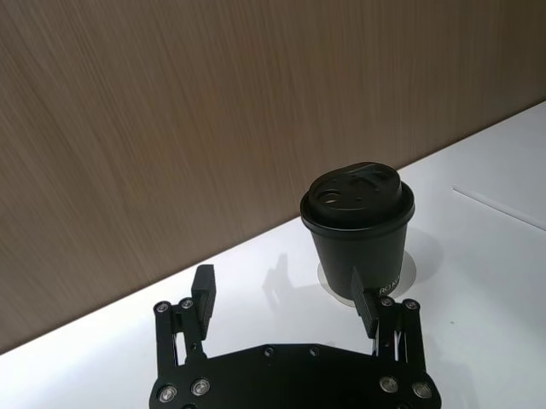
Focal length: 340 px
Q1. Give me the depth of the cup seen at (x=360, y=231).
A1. Close to 23.5 centimeters.

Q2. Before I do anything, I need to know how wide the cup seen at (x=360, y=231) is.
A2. It measures about 8.0 centimeters.

